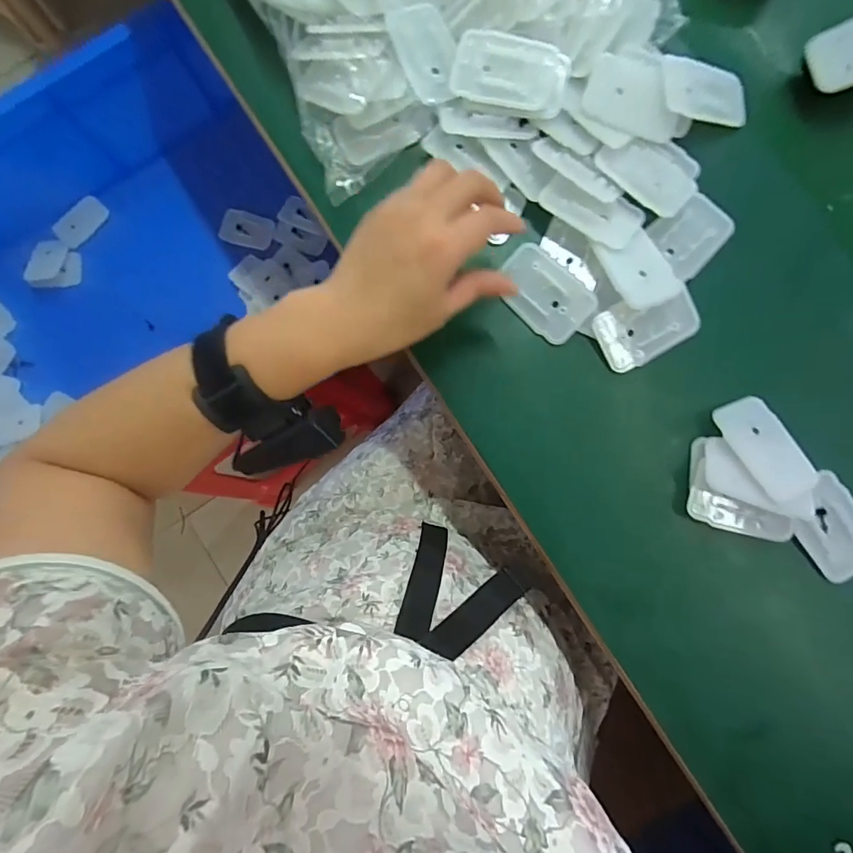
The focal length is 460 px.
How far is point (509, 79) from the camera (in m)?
0.32
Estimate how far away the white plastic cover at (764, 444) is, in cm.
30.8
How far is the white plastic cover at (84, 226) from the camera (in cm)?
61.6
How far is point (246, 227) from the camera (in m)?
0.62
